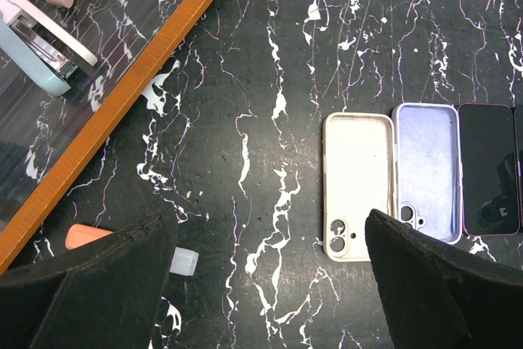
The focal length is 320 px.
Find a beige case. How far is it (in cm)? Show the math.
Pixel: (358, 174)
Edge pixels: (358, 112), (360, 261)
Size in the image = sqrt((360 - 358)^2 + (261 - 112)^2) = 149 px
Real size: about 15.4 cm
Distance = focal length * real size / size in the image = 320 * 15.4 / 149 = 33.1 cm
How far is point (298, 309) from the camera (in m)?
0.32
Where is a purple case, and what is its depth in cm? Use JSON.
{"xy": [427, 167], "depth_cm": 33.8}
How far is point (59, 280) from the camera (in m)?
0.07
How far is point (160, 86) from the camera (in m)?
0.31
